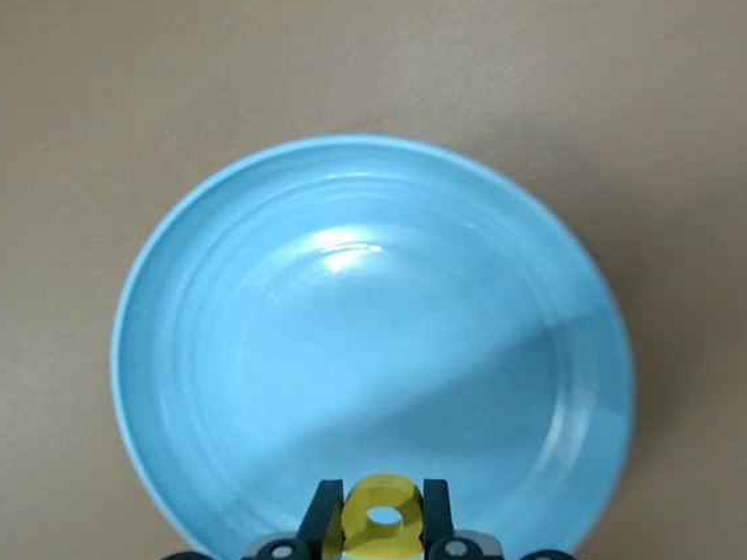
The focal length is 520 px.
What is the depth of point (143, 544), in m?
0.253
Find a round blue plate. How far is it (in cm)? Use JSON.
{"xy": [249, 323], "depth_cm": 21.1}
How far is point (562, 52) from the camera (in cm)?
17.9
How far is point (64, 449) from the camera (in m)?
0.243
